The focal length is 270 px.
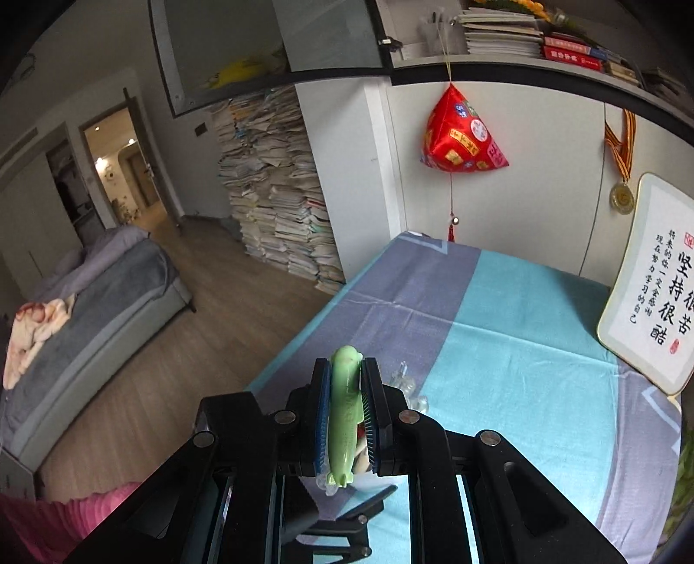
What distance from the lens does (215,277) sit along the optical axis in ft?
5.293

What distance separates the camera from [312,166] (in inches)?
33.49

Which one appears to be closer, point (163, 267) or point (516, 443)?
point (516, 443)

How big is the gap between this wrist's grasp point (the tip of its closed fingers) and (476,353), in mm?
220

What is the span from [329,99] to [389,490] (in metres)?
0.770

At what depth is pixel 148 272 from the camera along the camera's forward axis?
42.87 inches

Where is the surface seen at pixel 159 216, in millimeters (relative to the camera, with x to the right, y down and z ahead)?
(-3236, -1408, 3712)

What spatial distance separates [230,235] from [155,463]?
184.9 centimetres

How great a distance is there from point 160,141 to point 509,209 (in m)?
3.678

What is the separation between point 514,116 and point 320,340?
574 mm

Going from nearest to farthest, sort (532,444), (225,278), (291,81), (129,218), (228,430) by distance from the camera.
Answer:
(228,430)
(532,444)
(291,81)
(225,278)
(129,218)

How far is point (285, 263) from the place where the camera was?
4.735 feet

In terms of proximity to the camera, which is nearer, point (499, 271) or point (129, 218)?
point (499, 271)

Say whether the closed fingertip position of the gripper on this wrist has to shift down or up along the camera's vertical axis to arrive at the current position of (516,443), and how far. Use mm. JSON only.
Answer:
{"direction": "down", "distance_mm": 106}

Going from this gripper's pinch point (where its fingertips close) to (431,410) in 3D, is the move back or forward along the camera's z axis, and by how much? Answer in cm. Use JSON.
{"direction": "forward", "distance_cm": 11.7}

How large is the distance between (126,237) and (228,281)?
81.2cm

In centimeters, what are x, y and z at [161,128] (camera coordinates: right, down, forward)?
(-215.7, -197.4, 211.6)

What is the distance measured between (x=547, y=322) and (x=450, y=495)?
1.127 ft

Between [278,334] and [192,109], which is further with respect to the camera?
[278,334]

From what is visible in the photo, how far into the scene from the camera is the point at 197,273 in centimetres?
172.4

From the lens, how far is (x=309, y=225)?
43.65 inches

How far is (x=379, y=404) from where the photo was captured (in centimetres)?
8.3

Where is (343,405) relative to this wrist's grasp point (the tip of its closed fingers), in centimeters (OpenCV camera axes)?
(-0.2, 1.3, -1.5)

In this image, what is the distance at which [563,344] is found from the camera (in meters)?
0.251

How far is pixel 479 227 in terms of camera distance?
0.602 meters

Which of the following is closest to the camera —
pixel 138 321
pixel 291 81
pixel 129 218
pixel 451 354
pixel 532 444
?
pixel 532 444

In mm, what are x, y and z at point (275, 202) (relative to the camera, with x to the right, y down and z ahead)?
(-316, -430, 1140)
